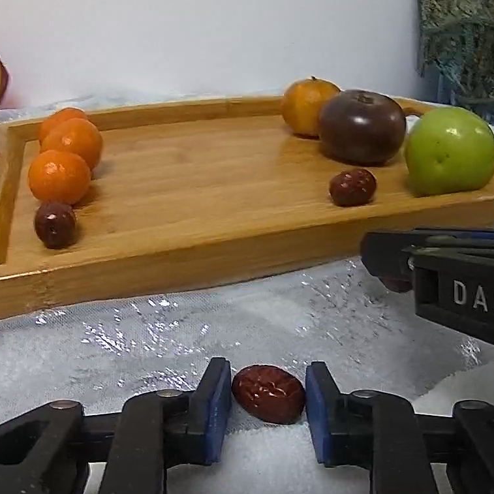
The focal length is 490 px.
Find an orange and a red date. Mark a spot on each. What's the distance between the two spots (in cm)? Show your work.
Orange: at (307, 104), depth ≈ 36.8 cm
Red date: at (267, 393), depth ≈ 14.1 cm
Difference in the image plane ≈ 16.2 cm
Depth difference = 36.8 - 14.1 = 22.7 cm
Straight-line distance = √(difference in the image plane² + depth difference²) = √(16.2² + 22.7²) = 27.9 cm
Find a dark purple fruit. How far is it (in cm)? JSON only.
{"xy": [361, 126], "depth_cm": 32.2}
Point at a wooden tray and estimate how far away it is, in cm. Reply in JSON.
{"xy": [207, 261], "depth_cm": 20.4}
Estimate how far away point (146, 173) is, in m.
0.31
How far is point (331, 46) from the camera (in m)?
0.79
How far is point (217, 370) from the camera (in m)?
0.14
